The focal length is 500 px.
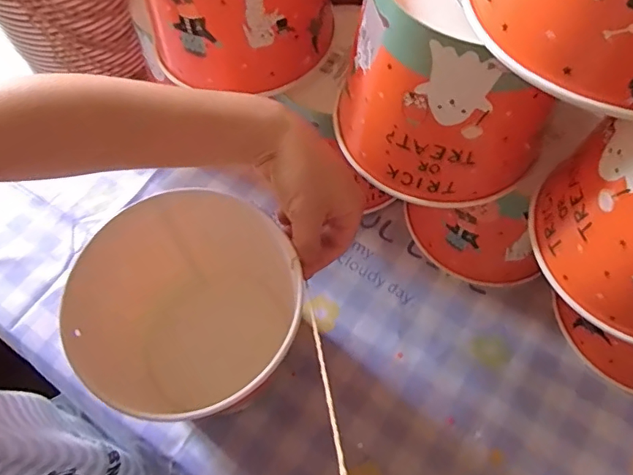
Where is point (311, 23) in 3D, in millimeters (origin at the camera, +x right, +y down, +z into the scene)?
(-4, -167, 387)

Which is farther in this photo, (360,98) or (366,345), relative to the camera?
(366,345)

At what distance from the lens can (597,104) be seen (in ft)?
0.741

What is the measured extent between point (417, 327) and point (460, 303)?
1.93 inches

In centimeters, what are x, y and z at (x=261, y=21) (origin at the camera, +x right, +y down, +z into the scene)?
(-4.0, -15.5, 35.7)

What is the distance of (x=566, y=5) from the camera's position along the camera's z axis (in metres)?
0.205

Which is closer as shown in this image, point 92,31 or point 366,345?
point 366,345

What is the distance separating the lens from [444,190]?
34.8cm

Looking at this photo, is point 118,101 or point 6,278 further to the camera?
point 6,278

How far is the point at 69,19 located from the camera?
497 millimetres

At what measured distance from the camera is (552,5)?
209 millimetres

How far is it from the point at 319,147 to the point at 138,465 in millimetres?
344

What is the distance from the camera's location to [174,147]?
0.324 meters

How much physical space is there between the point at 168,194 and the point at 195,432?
0.676 feet

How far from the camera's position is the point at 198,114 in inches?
12.38

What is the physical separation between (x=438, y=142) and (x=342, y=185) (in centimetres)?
7.2

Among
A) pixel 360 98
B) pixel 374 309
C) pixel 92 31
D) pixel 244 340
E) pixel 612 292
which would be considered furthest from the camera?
pixel 92 31

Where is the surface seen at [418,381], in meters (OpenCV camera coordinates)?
(0.090, 0.127, 0.438)

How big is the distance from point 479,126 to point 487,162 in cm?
3.9

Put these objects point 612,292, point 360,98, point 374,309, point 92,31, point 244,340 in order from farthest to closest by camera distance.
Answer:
point 92,31 → point 374,309 → point 244,340 → point 360,98 → point 612,292

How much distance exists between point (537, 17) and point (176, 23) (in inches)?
9.95

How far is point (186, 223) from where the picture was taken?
0.392m

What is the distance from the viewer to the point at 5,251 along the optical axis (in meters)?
0.505
